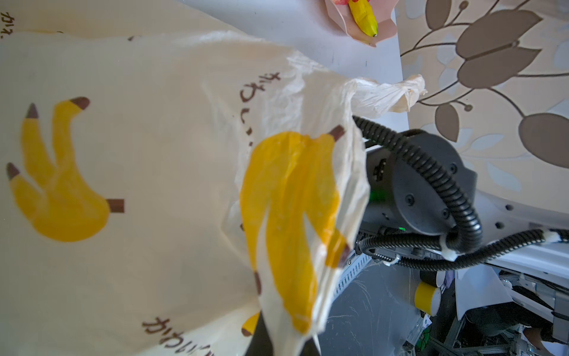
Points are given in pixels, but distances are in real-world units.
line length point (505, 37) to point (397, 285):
25.7 inches
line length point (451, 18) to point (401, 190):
25.6 inches
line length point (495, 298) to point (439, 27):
41.7 inches
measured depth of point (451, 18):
20.0 inches
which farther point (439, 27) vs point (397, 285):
Point (397, 285)
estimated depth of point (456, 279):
33.0 inches
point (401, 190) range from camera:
4.9 inches
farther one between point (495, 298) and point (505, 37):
Point (495, 298)
